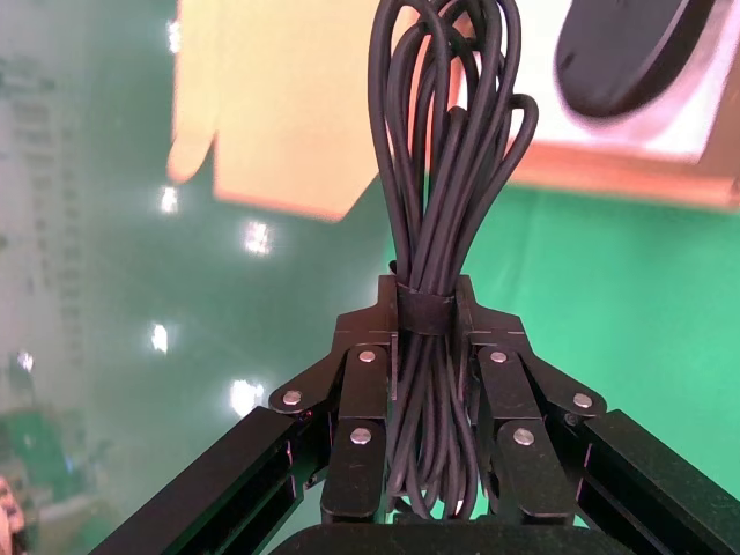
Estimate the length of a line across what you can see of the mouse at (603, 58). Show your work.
Real size ≈ 5.9 cm
Edge pixels: (555, 58), (688, 58)
Apparent size = 688 - 555 = 133 px
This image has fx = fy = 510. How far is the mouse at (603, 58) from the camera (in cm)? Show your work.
Depth = focal length * real size / apparent size = 510 * 5.9 / 133 = 22.6 cm
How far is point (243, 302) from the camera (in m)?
0.493
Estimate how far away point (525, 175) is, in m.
0.275
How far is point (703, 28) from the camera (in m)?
0.226
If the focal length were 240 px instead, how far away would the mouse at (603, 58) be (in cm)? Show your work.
Depth = focal length * real size / apparent size = 240 * 5.9 / 133 = 10.6 cm
